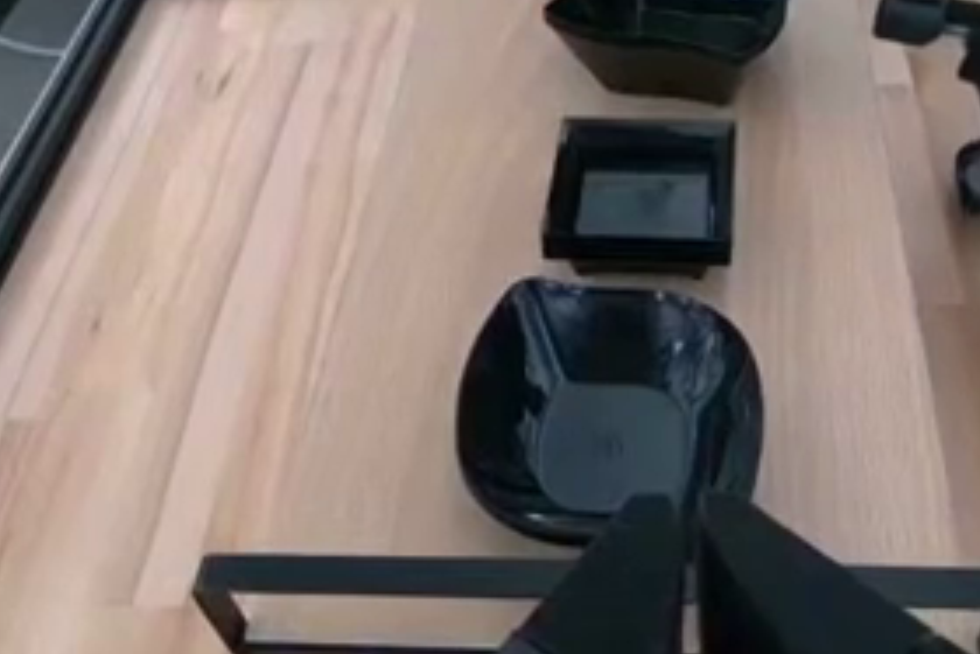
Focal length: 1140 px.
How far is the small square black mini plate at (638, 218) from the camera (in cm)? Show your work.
Actual span ≈ 6.2 cm
Edges: (552, 193), (733, 199)
Span in pixels = √((733 - 552)² + (199 - 193)²) = 181 px
Depth = focal length × actual span / span in pixels = 1140 × 6.2 / 181 = 39.0 cm
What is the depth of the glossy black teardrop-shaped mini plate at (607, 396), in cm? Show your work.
Actual span ≈ 8.5 cm
Edges: (458, 402), (761, 432)
Span in pixels = √((761 - 458)² + (432 - 402)²) = 304 px
Depth = focal length × actual span / span in pixels = 1140 × 8.5 / 304 = 31.9 cm
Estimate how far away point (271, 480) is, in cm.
52.3
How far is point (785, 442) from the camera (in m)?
0.34
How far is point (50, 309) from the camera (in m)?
0.61
